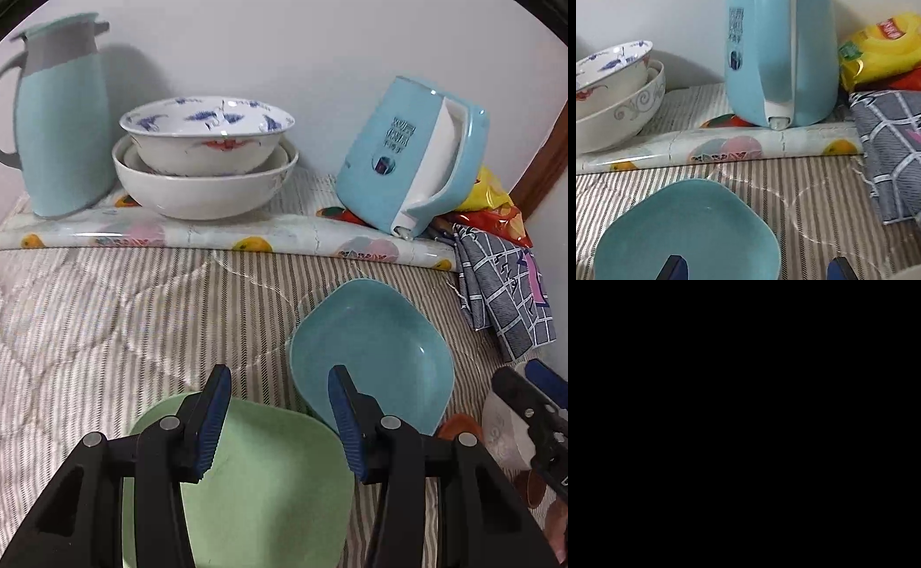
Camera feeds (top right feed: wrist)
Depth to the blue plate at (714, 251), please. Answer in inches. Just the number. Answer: 8.7
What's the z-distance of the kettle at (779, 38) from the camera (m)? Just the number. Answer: 0.218
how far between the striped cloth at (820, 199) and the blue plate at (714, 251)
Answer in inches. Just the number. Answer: 4.5
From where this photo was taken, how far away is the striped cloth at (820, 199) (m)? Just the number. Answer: 0.262
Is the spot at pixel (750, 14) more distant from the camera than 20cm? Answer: Yep
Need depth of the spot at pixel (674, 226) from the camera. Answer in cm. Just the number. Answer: 24.2
